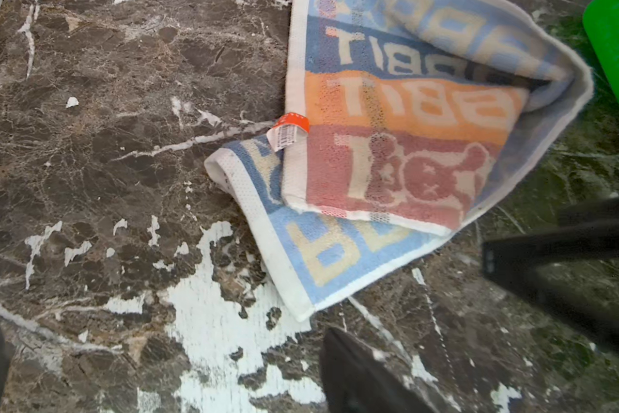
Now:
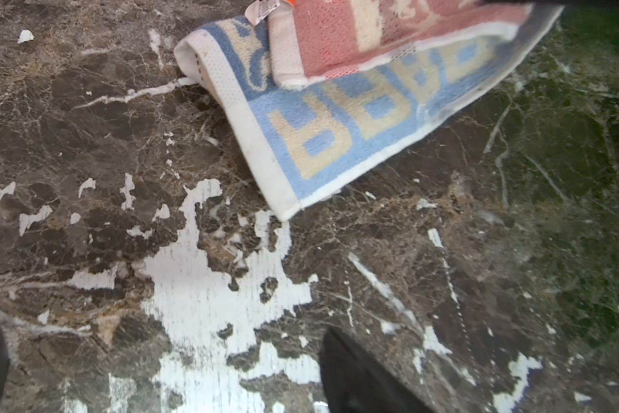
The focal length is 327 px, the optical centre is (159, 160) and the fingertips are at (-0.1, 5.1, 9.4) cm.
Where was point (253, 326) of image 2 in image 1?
[261, 350]
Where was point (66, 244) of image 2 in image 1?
[102, 274]
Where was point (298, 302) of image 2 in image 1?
[299, 330]
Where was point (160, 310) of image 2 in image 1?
[181, 333]
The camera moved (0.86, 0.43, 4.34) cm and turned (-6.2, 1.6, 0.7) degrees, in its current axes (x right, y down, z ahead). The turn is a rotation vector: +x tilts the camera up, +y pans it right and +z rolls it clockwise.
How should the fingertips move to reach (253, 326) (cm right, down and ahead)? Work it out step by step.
Same point in image 1: (261, 350)
Lens distortion: small, but non-square pixels can throw off triangulation
Depth: about 18.4 cm
Right of the camera: about 5.3 cm
Down from the camera: about 8.8 cm
From the fingertips = (right, down, depth) - fingertips = (5.3, 8.8, 18.4) - (-0.1, 5.1, 9.4) = (5.4, 3.7, 9.0) cm
Would the fingertips close on that exact spot? no
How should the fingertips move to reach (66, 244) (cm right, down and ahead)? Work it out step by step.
Same point in image 1: (102, 274)
Lens distortion: small
Corrected for the turn = (102, 274) rotated by (6.2, -1.6, -0.7) degrees = (96, 237)
Disparity in x = 96 - 66 = 30 px
Pixels from centre = 96 - 159 = -63 px
Depth = (focal length * move right - pixels from centre * move ahead) / disparity = (327 * 0.86 - (-63) * 4.34) / 30 = (281.22 - (-273.42)) / 30 = 554.64 / 30 = 18.5 cm
Right of the camera: about -5.3 cm
Down from the camera: about 4.5 cm
From the fingertips = (right, down, depth) - fingertips = (-5.3, 4.5, 18.5) - (-0.1, 5.1, 9.4) = (-5.2, -0.6, 9.1) cm
Would the fingertips close on that exact spot? no
